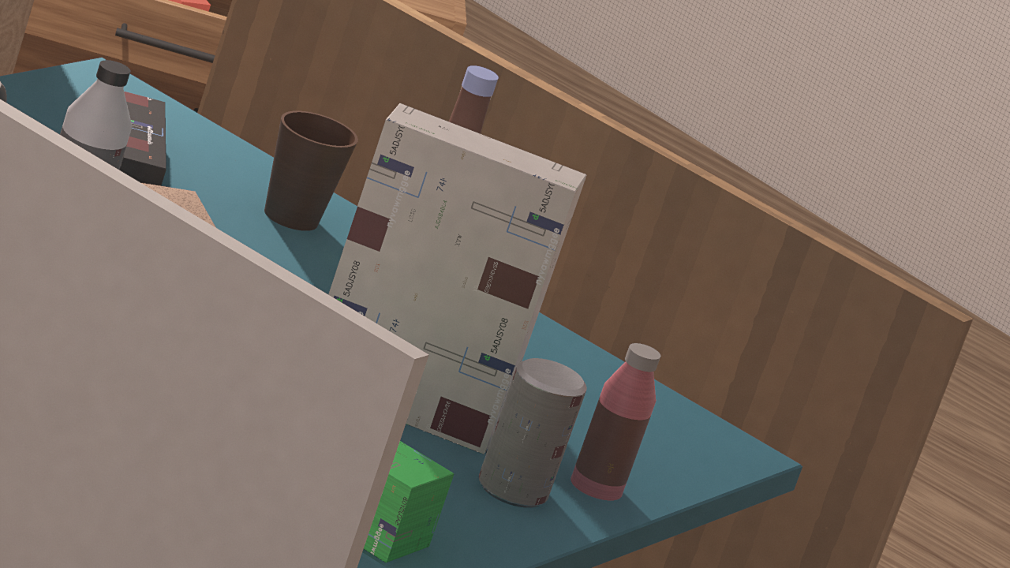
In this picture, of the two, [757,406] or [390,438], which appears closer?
[390,438]

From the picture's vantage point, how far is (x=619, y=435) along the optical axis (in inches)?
162.13

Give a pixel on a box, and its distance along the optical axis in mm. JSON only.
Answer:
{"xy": [456, 261], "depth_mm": 4098}

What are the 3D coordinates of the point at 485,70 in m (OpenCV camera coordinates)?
(-0.018, -0.197, 4.180)

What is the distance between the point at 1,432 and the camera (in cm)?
383.7

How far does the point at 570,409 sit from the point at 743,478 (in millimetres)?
307

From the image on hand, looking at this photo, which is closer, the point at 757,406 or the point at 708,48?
the point at 757,406

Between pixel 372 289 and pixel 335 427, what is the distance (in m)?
0.50

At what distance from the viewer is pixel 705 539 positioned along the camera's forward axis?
4.71 meters

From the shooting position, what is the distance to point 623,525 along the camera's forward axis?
13.481ft

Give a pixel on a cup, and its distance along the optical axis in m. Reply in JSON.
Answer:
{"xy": [307, 168], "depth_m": 4.464}

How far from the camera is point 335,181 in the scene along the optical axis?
4.49 meters

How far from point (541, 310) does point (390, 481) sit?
36.42 inches

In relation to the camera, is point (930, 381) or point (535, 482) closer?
point (535, 482)

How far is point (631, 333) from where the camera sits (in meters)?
4.72

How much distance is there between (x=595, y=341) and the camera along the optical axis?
4.74 metres

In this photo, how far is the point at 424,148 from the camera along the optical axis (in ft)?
13.35

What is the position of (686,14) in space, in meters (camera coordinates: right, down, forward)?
(0.314, -0.468, 7.858)

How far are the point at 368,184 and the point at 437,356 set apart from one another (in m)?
0.17
